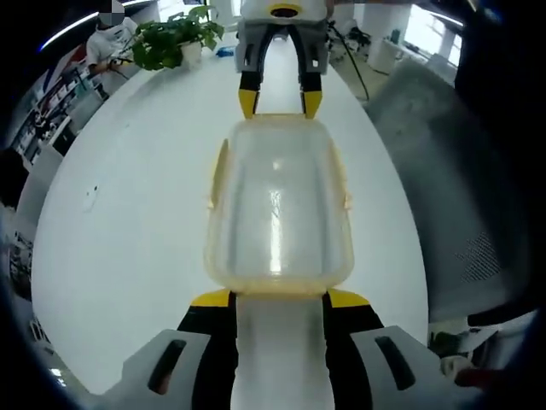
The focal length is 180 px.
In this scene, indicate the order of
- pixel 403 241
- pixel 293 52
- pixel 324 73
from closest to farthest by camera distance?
pixel 324 73
pixel 403 241
pixel 293 52

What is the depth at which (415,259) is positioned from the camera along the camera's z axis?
0.182 m

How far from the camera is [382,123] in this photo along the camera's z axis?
0.309 m

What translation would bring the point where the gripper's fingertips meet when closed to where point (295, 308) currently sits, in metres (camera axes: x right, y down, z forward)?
(0.020, 0.057, 0.040)

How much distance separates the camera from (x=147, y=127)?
1.034 feet

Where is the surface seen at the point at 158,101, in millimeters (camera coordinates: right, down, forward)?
(-357, -307, 381)

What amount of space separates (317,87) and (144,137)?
36.5cm

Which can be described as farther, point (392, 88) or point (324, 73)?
point (392, 88)

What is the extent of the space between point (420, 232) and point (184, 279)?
341mm

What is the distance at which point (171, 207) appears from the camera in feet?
0.713

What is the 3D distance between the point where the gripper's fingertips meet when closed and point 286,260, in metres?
0.054

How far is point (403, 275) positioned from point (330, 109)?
0.322 m

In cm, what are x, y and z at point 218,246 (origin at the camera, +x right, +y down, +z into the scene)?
(-6.3, 4.4, 18.1)

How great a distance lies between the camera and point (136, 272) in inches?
6.80

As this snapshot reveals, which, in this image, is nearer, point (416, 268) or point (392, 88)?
point (416, 268)

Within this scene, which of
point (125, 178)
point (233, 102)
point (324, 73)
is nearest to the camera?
point (324, 73)

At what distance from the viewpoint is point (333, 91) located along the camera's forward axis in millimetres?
363

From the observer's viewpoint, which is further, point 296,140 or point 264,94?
point 264,94

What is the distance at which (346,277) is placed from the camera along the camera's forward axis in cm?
17.2

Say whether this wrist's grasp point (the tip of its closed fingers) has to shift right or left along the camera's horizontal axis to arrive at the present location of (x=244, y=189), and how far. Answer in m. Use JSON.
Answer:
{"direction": "left", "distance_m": 0.038}

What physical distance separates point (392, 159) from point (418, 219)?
12.8 cm

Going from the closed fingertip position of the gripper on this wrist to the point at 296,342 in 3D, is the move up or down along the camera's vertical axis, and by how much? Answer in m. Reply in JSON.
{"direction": "down", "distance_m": 0.091}

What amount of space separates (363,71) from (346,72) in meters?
0.497

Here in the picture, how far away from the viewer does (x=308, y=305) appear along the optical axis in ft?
0.543

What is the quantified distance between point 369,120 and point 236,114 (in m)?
0.269

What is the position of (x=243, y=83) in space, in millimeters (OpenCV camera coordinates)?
(-39, -136, 167)

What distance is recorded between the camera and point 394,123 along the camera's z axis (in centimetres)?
28.5
